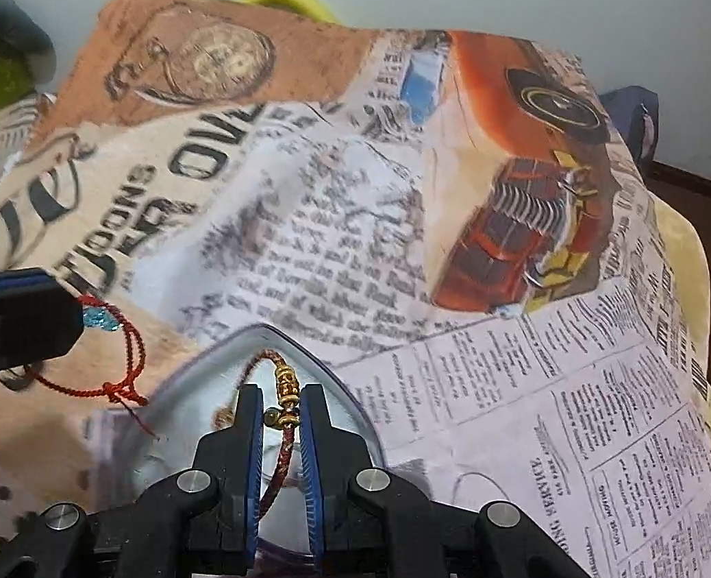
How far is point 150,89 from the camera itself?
39.5 cm

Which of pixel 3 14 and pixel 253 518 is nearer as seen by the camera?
pixel 253 518

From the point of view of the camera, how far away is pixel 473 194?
269 mm

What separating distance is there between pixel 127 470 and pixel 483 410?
0.498ft

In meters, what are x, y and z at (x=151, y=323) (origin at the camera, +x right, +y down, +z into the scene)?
(-0.101, 0.018, 0.193)

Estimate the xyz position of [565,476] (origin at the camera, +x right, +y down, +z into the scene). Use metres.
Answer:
(0.095, 0.079, 0.156)

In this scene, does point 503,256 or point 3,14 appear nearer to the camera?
point 503,256

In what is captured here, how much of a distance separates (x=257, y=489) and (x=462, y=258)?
19.0 centimetres

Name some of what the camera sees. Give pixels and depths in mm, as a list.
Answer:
- pale heart-shaped tray (211, 384): 163 mm

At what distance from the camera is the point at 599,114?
1.502 ft

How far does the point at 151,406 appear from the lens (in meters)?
0.148

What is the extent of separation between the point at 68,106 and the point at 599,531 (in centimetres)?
64.4

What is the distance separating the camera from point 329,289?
0.721ft

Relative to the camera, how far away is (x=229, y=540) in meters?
0.063

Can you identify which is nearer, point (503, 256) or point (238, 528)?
point (238, 528)

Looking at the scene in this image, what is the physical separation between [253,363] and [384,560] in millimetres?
118

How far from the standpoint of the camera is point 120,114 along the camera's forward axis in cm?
37.9

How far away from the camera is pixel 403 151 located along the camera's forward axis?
280 mm
